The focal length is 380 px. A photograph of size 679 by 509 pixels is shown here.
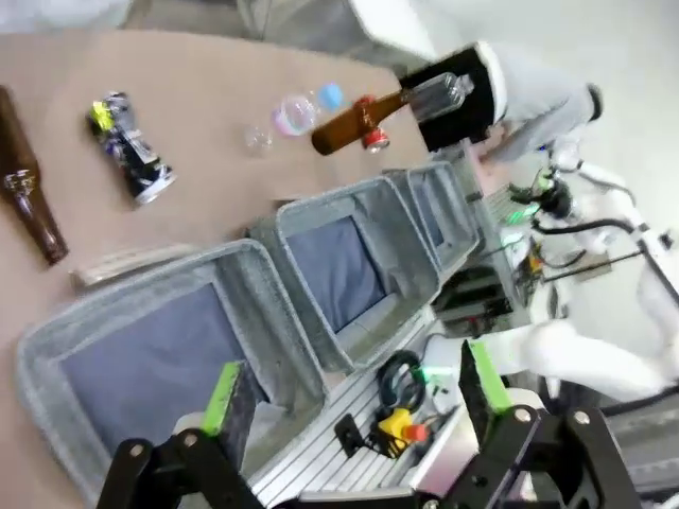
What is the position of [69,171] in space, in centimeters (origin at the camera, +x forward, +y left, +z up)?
(33.5, 29.1, 9.6)

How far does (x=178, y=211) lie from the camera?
43.5 centimetres

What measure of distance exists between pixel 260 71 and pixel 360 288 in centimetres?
41.9

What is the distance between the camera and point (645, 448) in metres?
2.147

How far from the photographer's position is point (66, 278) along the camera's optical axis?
0.314m

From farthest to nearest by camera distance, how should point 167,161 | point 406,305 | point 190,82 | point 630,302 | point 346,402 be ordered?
point 630,302 → point 346,402 → point 406,305 → point 190,82 → point 167,161

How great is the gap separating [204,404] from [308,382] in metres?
0.127

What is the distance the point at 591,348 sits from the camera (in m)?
0.687

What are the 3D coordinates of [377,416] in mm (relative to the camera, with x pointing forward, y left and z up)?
(814, -83, -349)

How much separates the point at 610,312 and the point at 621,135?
60.50 inches

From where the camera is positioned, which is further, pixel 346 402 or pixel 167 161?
pixel 346 402

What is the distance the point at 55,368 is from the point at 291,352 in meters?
0.264

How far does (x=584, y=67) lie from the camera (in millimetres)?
2390

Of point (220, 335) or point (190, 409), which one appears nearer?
point (190, 409)

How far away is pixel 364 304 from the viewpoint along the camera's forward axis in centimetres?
64.7

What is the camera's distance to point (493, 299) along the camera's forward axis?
2010 millimetres

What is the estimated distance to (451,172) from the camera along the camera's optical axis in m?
0.935

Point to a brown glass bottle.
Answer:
[29, 202]
